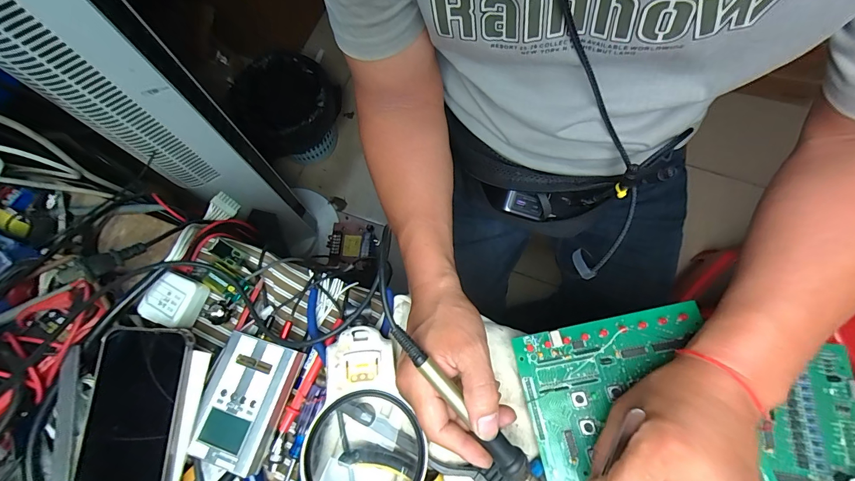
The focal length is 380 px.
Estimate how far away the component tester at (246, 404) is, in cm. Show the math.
Edge pixels: (266, 341), (218, 467)
True span ≈ 12.0 cm
Apparent span = sqrt((266 - 218)^2 + (467 - 341)^2) = 135 px
Depth = focal length * true span / apparent span = 380 * 12.0 / 135 = 33.8 cm
